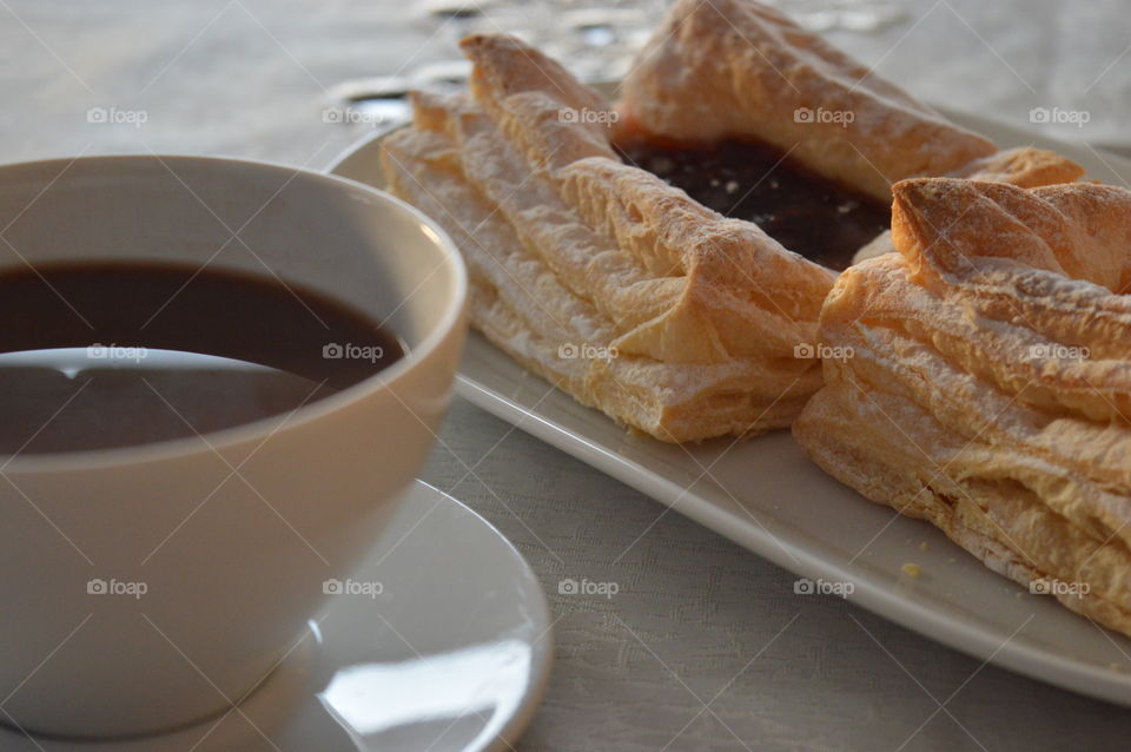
Find the depth of the dark jam filling.
[A] 25 cm [B] 38 cm
=> B
Range to point (361,443)?
[A] 13 cm [B] 25 cm
=> B
Is distance camera to point (1013,205) smaller than 70 cm?
[A] No [B] Yes
=> B
More than 70 cm between the camera and point (379,599)?
[A] No [B] Yes
=> A
Depth reading at point (258,299)?
[A] 8 cm [B] 12 cm [C] 28 cm [D] 18 cm
=> C
What's the 3D distance the dark jam filling at (766,193) to point (1013,205)?
[A] 7 cm [B] 15 cm
=> A
What's the spatial distance between point (361,443) and point (258,299)?
[A] 5 cm [B] 7 cm [C] 11 cm [D] 17 cm
=> A
